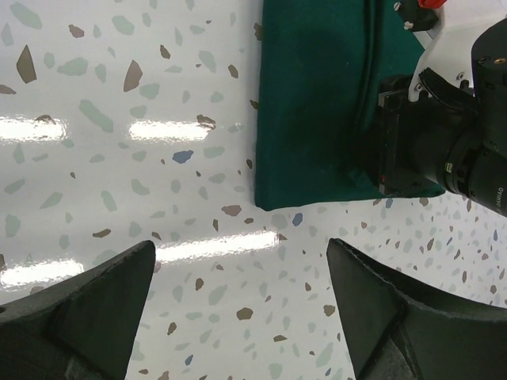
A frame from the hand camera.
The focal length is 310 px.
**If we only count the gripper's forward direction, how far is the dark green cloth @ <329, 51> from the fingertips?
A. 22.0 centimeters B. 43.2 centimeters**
A. 22.0 centimeters

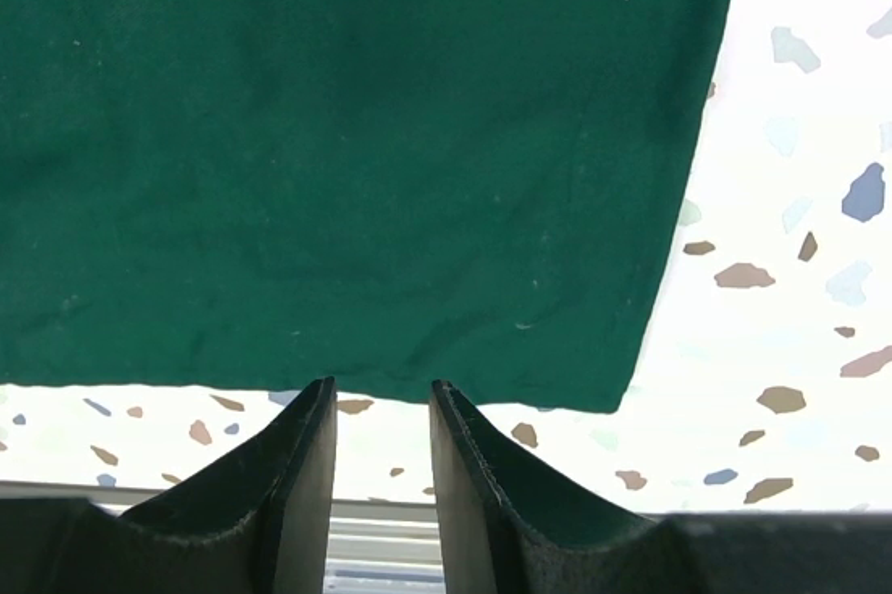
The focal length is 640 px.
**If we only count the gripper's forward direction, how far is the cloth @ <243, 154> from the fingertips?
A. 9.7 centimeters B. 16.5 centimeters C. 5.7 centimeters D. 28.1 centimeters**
A. 9.7 centimeters

